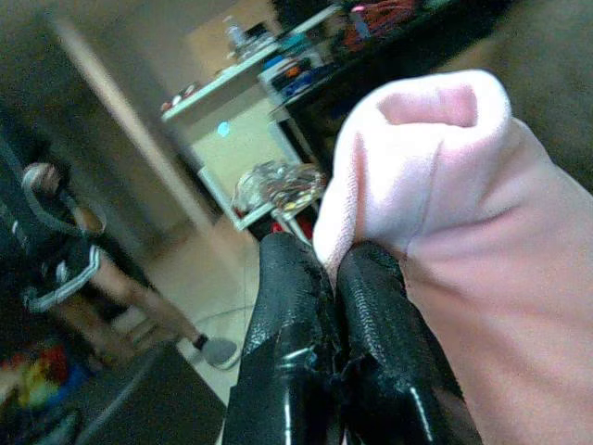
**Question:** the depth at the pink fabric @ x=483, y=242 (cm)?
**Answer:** 10.0cm or so.

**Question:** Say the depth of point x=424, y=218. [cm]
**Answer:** Approximately 9.6cm.

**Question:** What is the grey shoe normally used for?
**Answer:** Protecting the foot when walking

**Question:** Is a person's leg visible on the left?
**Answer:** Yes, a bare leg with a grey shoe is visible on the left.

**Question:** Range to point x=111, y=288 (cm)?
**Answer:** Its depth is about 123.4cm.

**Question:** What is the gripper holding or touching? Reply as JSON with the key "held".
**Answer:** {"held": "pink fabric"}

